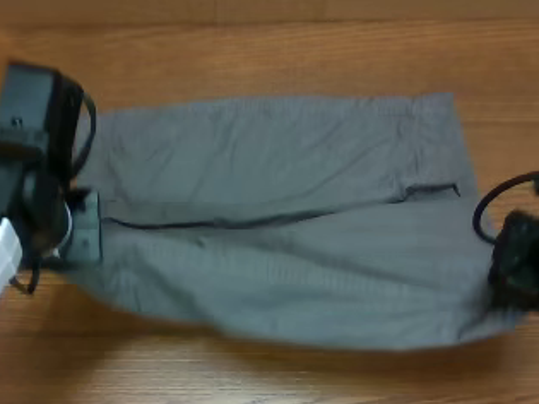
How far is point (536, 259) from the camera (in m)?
0.667
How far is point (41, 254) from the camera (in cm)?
64.4
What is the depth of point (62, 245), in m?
0.662
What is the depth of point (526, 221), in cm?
69.3
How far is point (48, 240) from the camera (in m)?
0.616
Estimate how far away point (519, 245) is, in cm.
68.3
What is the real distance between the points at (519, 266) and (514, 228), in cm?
3.6
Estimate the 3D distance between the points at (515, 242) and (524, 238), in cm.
1.0
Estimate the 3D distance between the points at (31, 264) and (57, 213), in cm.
8.5
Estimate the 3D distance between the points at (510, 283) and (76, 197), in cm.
38.3
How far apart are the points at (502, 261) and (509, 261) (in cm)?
0.7
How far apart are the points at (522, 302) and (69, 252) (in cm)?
40.2
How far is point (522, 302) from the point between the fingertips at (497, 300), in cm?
7.8
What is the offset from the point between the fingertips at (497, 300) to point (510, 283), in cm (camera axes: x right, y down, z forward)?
-2.4, -1.6, -9.9
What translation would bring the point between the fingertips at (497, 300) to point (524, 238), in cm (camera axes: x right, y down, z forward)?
-0.8, -5.5, -8.8
